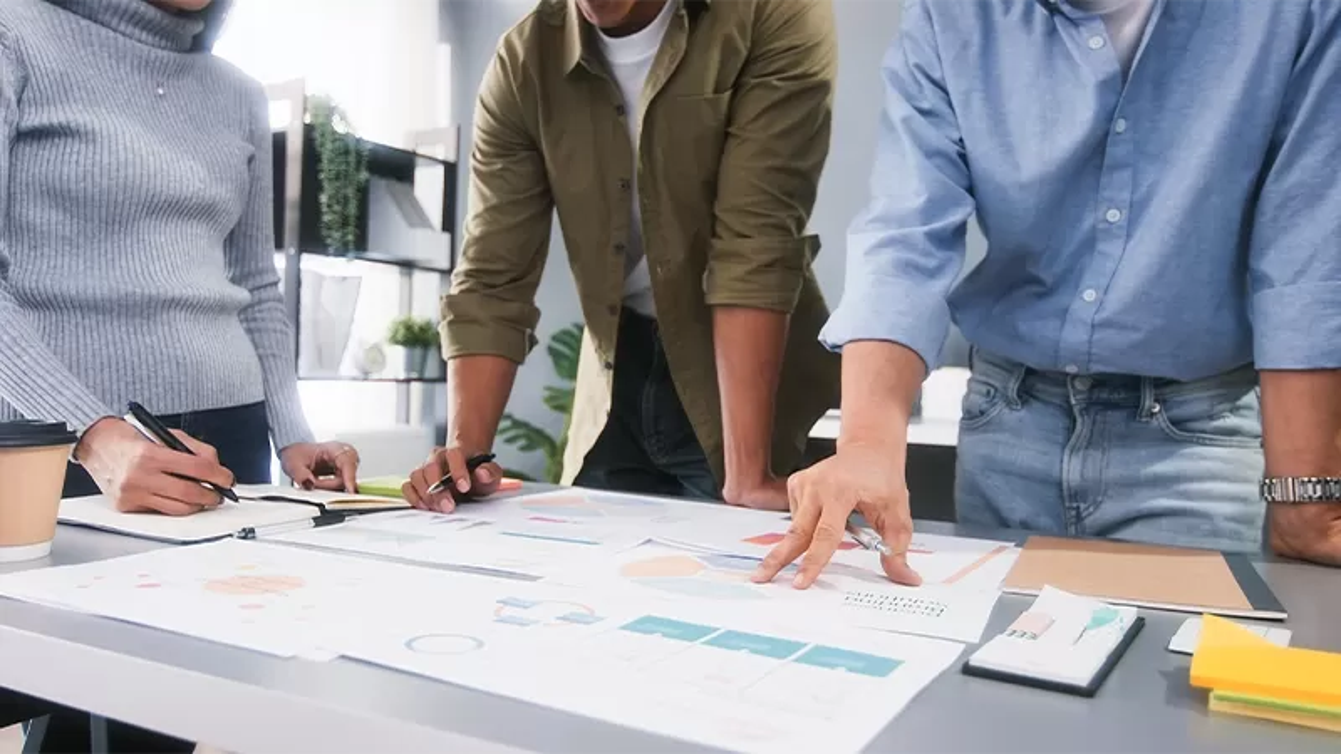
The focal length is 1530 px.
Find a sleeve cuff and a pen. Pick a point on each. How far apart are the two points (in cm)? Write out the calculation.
Sleeve cuff: at (890, 320), depth ≈ 135.8 cm
Pen: at (170, 443), depth ≈ 139.5 cm
Offset in the image plane ≈ 65.9 cm
Depth offset = 139.5 - 135.8 = 3.7 cm
Straight-line distance = sqrt(offset in the image plane^2 + depth offset^2) = sqrt(65.9^2 + 3.7^2) = 66.0 cm
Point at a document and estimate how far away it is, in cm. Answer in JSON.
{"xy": [817, 604], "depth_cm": 107.2}
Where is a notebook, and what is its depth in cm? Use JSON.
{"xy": [223, 515], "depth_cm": 136.1}
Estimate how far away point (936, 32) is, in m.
1.453
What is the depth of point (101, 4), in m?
1.644
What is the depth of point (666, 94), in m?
1.742
